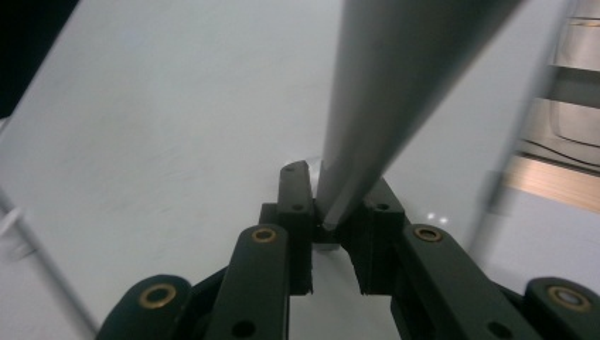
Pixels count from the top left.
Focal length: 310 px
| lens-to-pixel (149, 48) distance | 22.4 centimetres |
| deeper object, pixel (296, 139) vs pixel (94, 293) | Pixel (94, 293) |
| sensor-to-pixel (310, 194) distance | 8.7 centimetres |
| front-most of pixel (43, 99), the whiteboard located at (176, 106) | The whiteboard located at (176, 106) |
